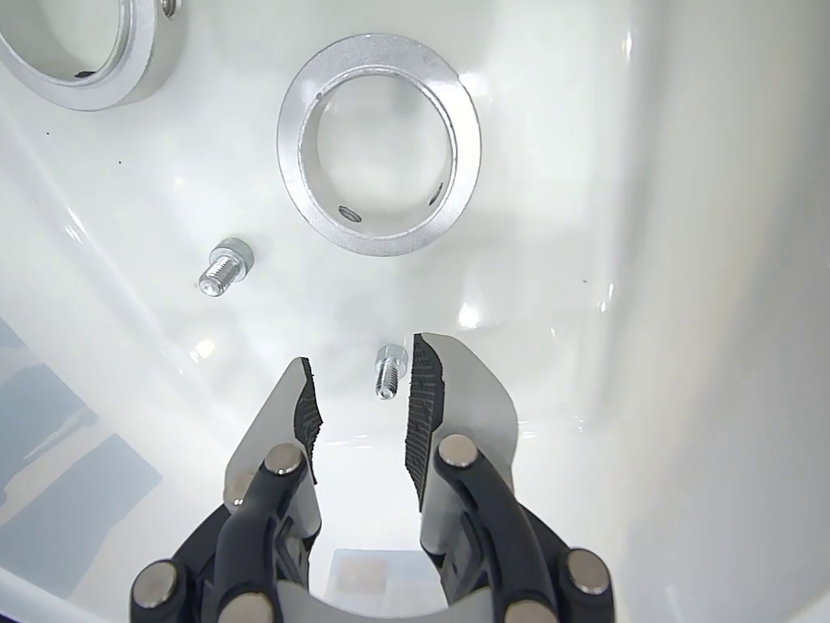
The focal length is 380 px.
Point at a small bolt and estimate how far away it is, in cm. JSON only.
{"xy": [389, 372], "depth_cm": 14.3}
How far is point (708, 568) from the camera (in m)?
0.098
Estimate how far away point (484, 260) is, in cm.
12.0
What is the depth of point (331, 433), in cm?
18.7
